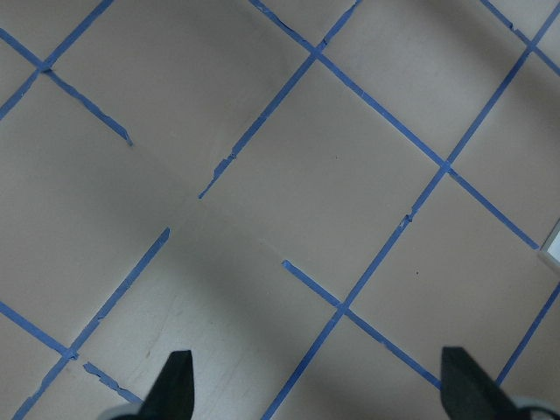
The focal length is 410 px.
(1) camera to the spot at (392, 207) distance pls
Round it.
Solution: 55 centimeters
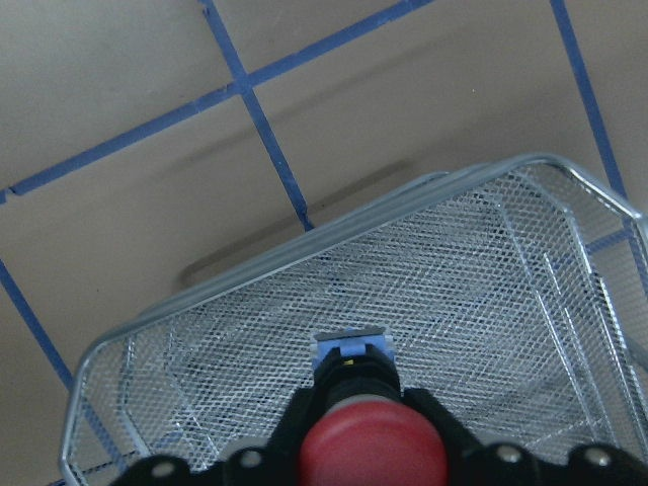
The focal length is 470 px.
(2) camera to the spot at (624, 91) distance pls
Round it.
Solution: 36 centimeters
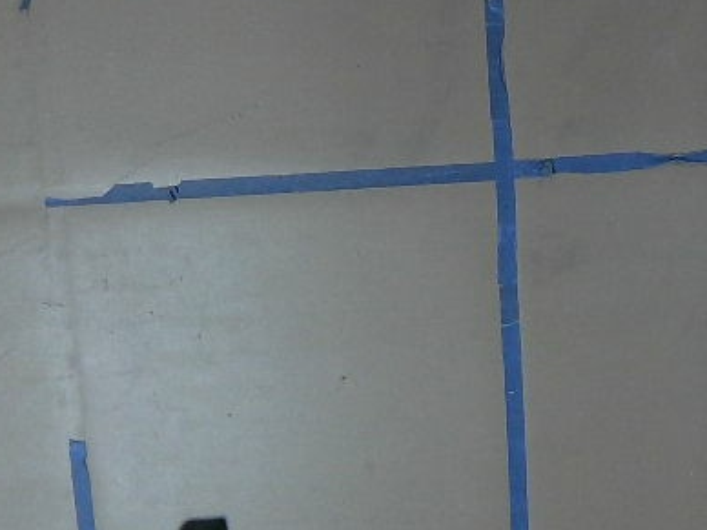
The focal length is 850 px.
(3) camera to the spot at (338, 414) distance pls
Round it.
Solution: 48 centimeters
